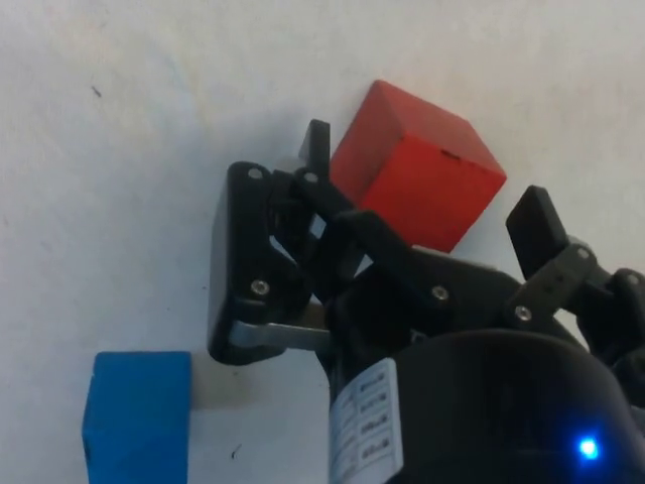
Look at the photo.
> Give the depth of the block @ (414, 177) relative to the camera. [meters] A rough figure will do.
It's roughly 0.22 meters from the lens.
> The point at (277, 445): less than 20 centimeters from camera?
nope
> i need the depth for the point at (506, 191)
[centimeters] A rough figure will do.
Around 30 centimeters.
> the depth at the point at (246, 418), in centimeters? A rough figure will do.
Close to 38 centimeters.
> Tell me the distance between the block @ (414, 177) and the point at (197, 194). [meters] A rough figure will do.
About 0.10 meters, straight-line.
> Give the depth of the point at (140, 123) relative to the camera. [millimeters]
The camera is 251 millimeters from the point at (140, 123).
